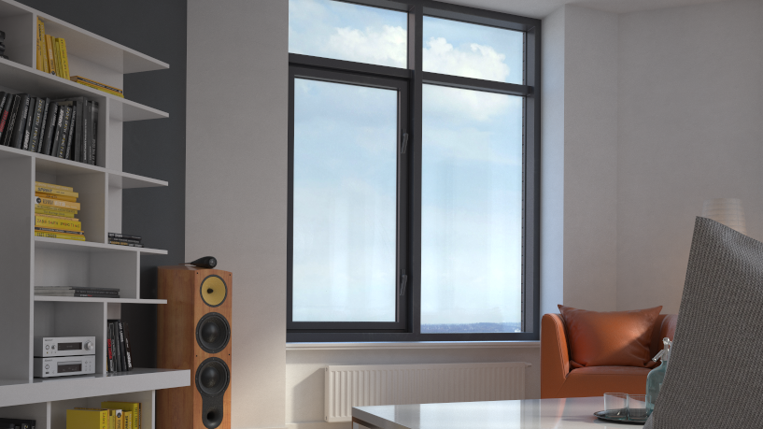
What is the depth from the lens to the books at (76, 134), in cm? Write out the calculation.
Opposite edges: (78, 97), (77, 161)
Physical size parallel to the image plane ≈ 29.8 cm
Size in the image = sqrt((78 - 77)^2 + (161 - 97)^2) = 64 px
Focal length ≈ 830 px
Distance from the camera = focal length * physical size / size in the image = 830 * 29.8 / 64 = 386.5 cm
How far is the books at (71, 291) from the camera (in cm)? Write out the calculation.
Opposite edges: (34, 289), (119, 293)
Physical size parallel to the image plane ≈ 39.7 cm
Size in the image = sqrt((119 - 34)^2 + (293 - 289)^2) = 85 px
Distance from the camera = focal length * physical size / size in the image = 830 * 39.7 / 85 = 387.7 cm
